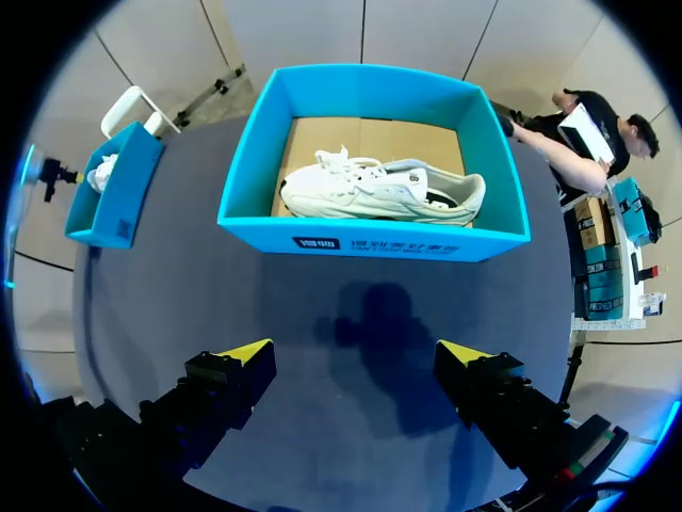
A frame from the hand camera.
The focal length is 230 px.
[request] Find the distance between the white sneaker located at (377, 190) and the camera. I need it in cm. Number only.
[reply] 25.4
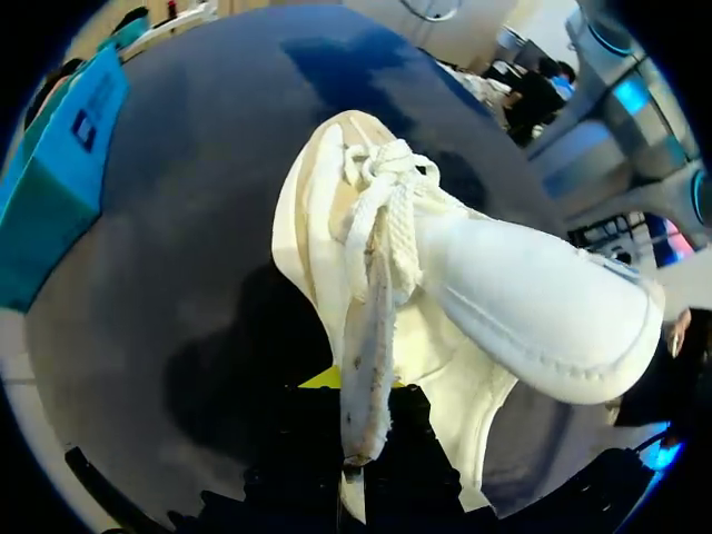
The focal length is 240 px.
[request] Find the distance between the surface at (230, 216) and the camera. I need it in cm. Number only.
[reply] 18.3
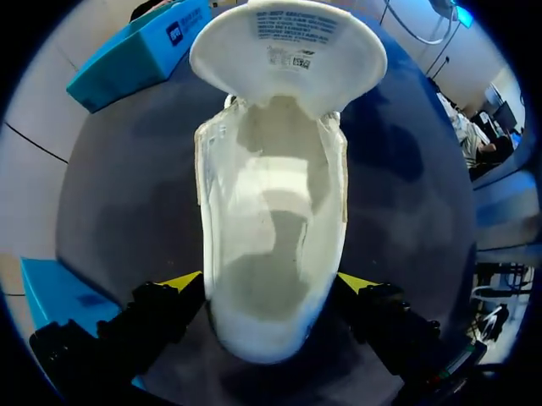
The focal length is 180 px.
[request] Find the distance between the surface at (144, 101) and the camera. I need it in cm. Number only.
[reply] 23.9
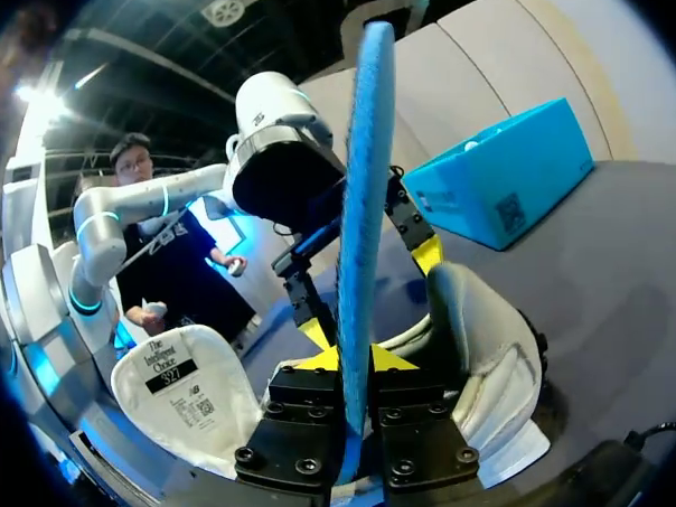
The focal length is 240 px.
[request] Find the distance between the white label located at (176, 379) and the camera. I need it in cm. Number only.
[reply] 10.4
